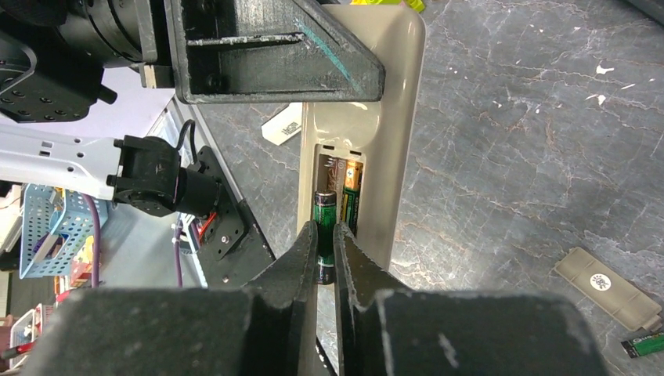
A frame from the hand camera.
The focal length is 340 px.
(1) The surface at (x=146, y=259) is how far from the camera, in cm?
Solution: 59.2 centimeters
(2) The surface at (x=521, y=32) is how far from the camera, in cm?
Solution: 31.0 centimeters
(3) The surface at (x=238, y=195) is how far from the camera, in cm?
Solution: 49.0 centimeters
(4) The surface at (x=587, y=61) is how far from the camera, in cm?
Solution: 27.2 centimeters
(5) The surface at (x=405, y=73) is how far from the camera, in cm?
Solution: 12.5 centimeters
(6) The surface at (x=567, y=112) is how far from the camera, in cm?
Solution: 27.1 centimeters
